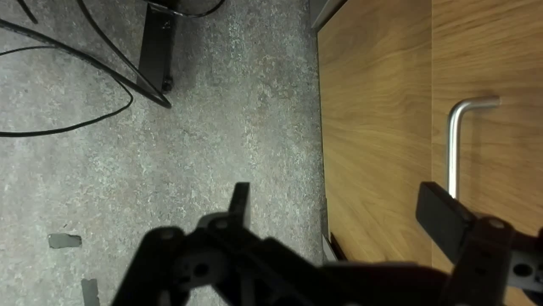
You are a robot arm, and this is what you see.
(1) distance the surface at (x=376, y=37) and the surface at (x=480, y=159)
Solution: Around 10.8in, point to point.
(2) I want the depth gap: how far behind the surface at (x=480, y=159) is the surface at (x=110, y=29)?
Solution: The surface at (x=110, y=29) is 26.1in farther back.
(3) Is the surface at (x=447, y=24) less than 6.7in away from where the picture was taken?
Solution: No
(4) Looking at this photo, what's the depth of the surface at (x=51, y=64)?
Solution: I'd estimate 35.2in.
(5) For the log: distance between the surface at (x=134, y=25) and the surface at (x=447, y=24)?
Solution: I get 34.5in.
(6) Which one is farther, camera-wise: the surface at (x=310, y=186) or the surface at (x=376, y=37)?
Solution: Looks like the surface at (x=310, y=186).
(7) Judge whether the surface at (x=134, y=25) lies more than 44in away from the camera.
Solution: No
